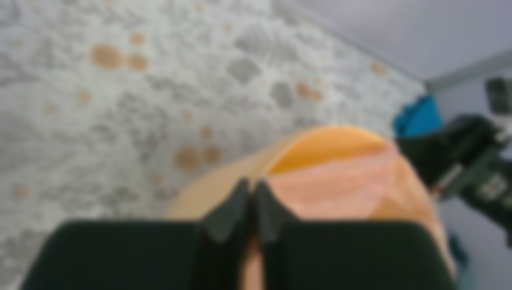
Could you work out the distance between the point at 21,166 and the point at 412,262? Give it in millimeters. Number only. 386
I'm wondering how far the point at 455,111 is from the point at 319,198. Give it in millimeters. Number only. 855
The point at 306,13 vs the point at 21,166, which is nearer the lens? point at 21,166
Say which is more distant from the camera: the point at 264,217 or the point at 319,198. point at 319,198
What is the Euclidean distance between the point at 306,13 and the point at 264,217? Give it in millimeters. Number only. 618
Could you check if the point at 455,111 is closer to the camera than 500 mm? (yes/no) no
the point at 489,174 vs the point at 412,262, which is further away point at 489,174
